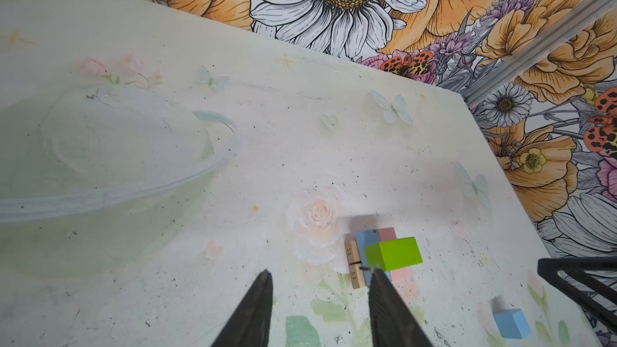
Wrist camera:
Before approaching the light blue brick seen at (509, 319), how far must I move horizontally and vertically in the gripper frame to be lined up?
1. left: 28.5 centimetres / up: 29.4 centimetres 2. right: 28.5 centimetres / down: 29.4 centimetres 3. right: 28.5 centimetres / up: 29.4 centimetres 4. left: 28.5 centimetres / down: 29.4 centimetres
2.
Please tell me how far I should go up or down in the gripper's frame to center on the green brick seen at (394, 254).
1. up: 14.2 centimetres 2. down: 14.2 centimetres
2.
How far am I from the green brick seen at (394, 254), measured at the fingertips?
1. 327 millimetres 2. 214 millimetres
2.
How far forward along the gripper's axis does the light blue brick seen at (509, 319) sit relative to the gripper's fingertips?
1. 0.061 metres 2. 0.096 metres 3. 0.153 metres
3.
